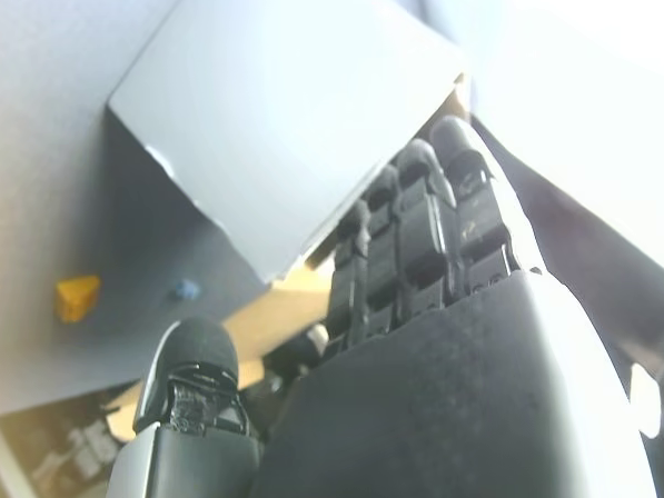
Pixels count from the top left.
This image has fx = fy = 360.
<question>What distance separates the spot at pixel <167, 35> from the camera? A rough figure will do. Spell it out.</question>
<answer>nine inches</answer>
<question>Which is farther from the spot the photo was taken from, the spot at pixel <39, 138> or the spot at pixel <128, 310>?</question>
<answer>the spot at pixel <128, 310></answer>
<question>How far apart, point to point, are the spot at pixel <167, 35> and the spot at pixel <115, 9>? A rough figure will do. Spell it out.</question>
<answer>one inch</answer>
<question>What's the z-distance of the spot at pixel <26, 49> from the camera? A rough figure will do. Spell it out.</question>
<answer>eight inches</answer>
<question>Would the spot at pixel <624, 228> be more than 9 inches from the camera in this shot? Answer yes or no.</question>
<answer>yes</answer>
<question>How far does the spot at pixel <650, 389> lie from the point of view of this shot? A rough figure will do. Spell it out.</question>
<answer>fifteen inches</answer>
